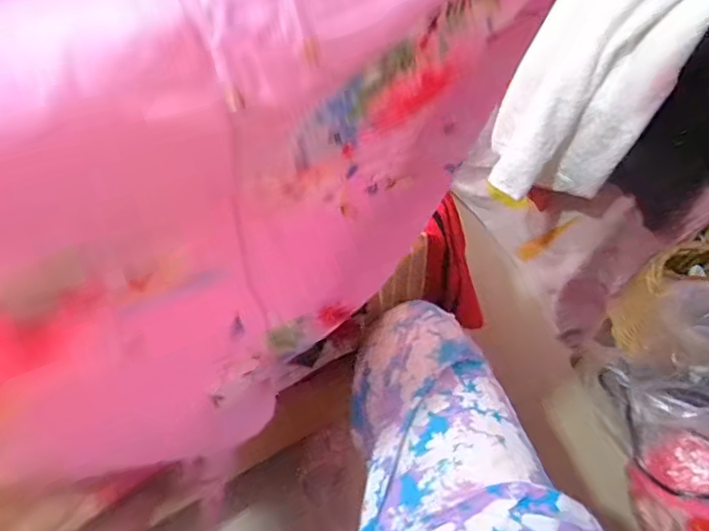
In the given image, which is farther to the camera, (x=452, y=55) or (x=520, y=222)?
(x=520, y=222)

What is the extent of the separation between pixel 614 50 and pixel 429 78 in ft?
1.537

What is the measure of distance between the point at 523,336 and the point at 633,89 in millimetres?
822

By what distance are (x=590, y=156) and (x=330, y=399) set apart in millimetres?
482

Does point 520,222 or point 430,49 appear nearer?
point 430,49

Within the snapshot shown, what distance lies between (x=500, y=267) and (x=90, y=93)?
4.099ft

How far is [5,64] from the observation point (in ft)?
0.538

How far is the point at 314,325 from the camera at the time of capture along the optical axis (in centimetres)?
51.1

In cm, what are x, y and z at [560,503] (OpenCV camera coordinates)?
(19.7, 22.4, 56.1)

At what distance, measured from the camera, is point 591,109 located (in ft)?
2.368

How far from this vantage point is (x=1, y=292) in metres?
0.248

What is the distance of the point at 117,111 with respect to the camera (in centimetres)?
18.7

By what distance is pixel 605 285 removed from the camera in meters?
1.044

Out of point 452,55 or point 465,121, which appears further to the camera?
point 465,121

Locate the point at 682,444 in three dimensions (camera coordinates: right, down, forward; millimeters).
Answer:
(417, 225, 731)

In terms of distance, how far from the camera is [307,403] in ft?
2.397

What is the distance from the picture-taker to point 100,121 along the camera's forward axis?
0.186 metres

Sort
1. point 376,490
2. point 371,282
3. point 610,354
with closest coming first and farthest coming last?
point 371,282
point 376,490
point 610,354

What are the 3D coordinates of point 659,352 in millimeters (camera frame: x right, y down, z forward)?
(403, 113, 750)

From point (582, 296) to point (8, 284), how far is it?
1.038 m

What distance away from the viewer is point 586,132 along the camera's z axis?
75.4cm

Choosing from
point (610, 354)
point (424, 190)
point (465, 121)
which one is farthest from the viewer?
point (610, 354)
